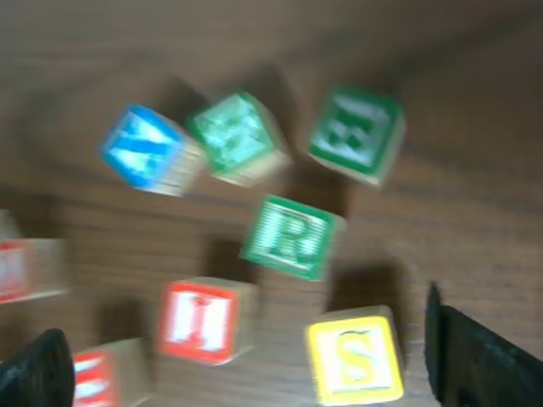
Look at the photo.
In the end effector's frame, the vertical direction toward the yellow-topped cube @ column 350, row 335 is down.
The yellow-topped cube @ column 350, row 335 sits 9.5 centimetres from the gripper's fingertips.
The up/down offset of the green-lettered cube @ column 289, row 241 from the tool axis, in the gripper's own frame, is 2.7 centimetres down.
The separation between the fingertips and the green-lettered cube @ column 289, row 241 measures 9.8 centimetres.
